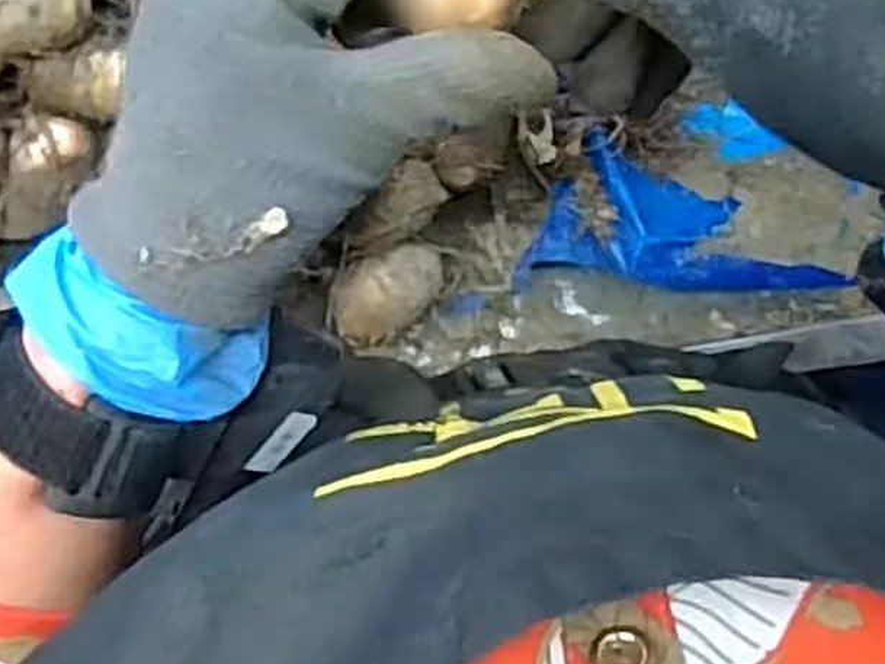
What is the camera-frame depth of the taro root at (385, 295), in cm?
44.5
